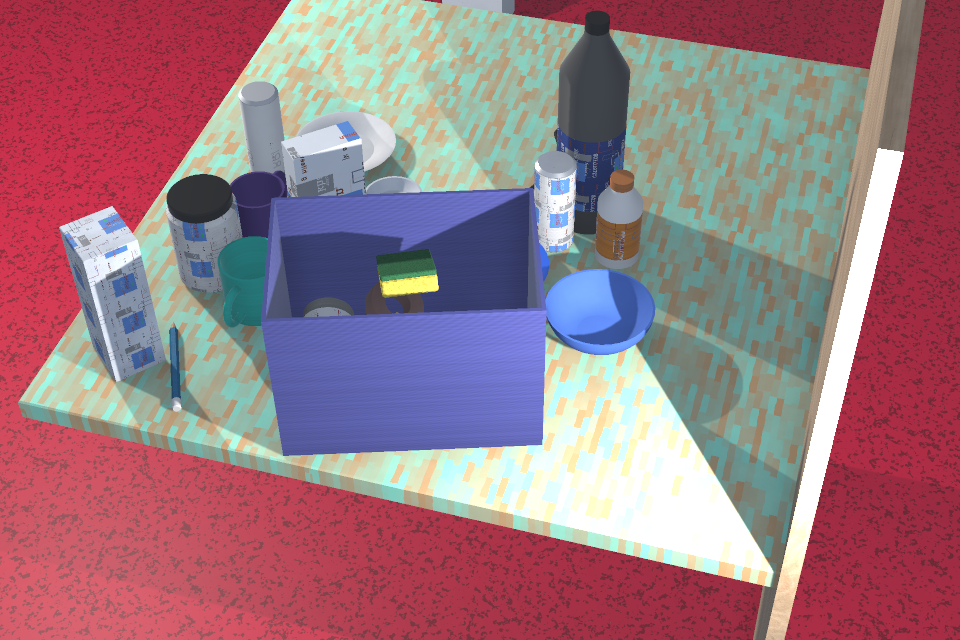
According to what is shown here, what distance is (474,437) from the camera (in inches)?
66.80

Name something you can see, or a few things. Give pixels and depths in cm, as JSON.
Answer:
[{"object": "bottle", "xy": [593, 114], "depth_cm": 182.6}]

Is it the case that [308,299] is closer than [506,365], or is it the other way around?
[506,365]

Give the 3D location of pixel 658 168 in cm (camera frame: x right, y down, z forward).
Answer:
(24.9, -21.2, 206.3)

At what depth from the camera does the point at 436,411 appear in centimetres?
166.2

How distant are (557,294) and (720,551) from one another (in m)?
0.405

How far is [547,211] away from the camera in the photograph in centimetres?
189.0

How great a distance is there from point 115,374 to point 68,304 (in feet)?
4.893

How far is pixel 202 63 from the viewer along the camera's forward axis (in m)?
3.819

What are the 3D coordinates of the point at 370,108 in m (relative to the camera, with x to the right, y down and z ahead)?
(-0.161, -0.310, 2.167)

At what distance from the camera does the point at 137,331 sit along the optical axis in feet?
5.764

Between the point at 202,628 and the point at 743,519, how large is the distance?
1298 millimetres

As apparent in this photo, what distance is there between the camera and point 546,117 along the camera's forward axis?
2.147 meters

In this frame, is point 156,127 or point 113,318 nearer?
point 113,318

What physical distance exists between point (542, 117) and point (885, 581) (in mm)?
1129

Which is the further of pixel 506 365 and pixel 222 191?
pixel 222 191

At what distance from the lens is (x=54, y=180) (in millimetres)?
3493

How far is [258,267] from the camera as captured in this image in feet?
6.199
